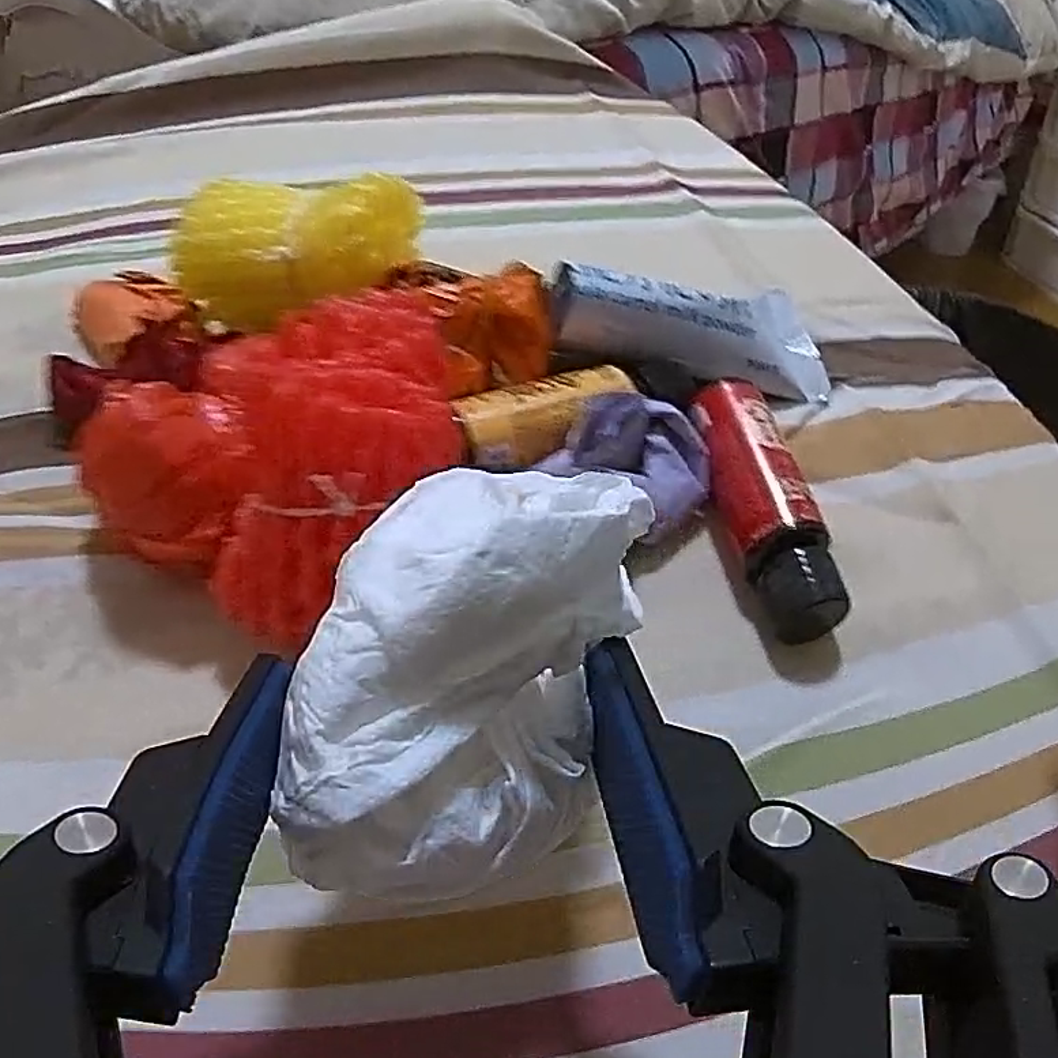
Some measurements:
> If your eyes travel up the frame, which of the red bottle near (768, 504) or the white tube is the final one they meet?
the white tube
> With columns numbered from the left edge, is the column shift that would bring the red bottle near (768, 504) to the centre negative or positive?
negative
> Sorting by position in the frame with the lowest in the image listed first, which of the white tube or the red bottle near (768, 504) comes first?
the red bottle
